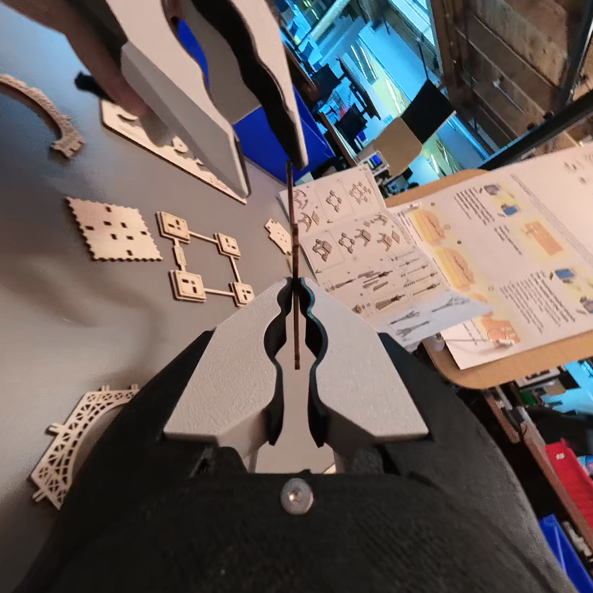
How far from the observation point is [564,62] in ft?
12.277

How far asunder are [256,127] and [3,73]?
11.27 inches

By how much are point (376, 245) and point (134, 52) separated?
1.239 ft

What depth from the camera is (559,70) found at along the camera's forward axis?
3903mm

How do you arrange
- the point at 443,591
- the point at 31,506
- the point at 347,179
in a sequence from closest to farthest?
1. the point at 443,591
2. the point at 31,506
3. the point at 347,179

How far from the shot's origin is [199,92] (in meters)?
0.113

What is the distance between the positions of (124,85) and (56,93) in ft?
0.508

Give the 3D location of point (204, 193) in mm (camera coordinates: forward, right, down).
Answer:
(307, -101, -113)

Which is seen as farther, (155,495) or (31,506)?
(31,506)

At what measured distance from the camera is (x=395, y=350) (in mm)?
87

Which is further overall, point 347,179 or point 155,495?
point 347,179

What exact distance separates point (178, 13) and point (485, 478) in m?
0.228

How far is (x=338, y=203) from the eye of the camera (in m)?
0.467

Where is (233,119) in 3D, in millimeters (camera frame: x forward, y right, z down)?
(171, -38, -107)

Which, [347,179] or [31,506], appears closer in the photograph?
[31,506]

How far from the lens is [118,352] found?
154 millimetres

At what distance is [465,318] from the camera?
1.019 feet

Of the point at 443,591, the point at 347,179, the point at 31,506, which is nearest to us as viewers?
the point at 443,591

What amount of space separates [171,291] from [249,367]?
0.148 meters

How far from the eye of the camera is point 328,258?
16.90 inches

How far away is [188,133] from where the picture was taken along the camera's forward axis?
0.117 m

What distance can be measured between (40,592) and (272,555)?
0.117 feet

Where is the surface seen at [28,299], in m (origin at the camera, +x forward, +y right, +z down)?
(0.135, -0.131, 0.002)
